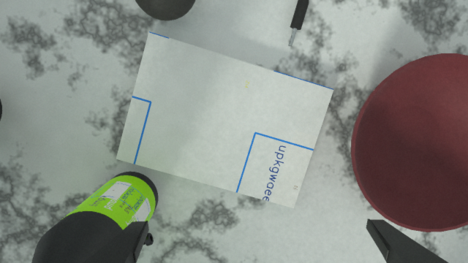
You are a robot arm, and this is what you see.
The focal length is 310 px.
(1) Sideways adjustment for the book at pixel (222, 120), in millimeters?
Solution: 20 to the left
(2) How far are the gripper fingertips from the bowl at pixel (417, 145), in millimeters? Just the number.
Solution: 270
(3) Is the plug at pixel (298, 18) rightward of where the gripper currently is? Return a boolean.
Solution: True
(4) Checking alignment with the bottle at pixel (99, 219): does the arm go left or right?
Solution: left
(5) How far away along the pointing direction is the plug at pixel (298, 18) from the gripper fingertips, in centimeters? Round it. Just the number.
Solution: 21
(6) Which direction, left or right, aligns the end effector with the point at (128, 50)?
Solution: left
